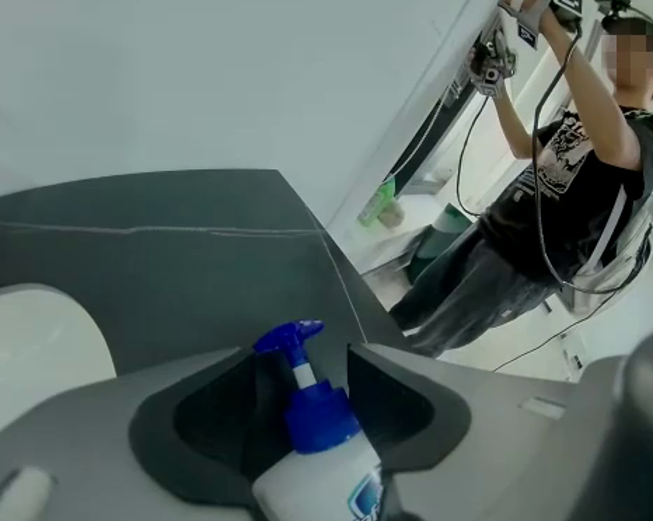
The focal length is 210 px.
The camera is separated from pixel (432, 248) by 1254 mm.
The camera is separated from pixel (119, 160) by 122 mm.
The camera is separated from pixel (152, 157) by 142 mm.
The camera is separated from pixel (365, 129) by 293 mm.
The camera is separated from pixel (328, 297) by 157 mm.
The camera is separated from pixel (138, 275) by 99 mm.
